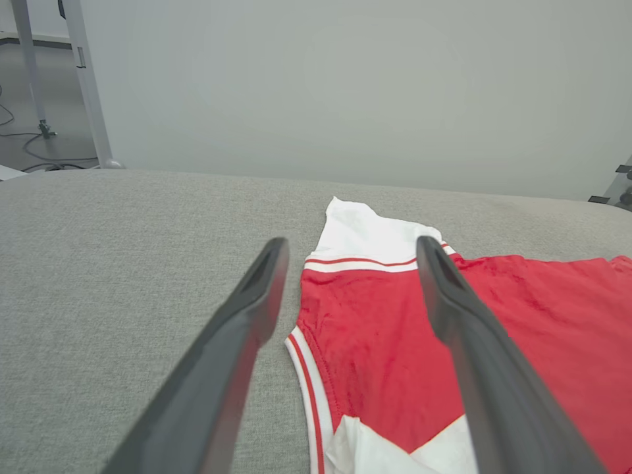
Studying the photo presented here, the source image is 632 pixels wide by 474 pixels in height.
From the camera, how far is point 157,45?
51.3 cm

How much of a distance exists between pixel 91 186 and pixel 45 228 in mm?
81

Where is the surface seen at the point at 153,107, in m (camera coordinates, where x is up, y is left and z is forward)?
(0.228, 0.286, 0.573)

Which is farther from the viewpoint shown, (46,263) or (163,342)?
(46,263)

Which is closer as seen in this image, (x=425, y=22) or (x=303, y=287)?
(x=303, y=287)

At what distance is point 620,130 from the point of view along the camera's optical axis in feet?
2.027

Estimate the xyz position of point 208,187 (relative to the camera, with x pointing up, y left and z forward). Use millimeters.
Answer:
(58, 127, 388)

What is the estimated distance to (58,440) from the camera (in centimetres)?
17.1

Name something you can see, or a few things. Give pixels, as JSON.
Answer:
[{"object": "red cloth", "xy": [510, 330]}]

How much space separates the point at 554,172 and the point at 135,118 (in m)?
0.866

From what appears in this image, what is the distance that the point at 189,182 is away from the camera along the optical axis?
0.395 meters

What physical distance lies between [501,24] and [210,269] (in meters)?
0.598

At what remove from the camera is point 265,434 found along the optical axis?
184mm

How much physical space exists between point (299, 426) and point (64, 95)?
1870mm

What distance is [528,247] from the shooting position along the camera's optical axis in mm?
366

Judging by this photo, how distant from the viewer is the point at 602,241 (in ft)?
1.387

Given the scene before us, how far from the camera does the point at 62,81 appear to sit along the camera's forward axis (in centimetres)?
162.9

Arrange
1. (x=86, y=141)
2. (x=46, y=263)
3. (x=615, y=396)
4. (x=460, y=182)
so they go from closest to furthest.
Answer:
(x=615, y=396) → (x=46, y=263) → (x=460, y=182) → (x=86, y=141)
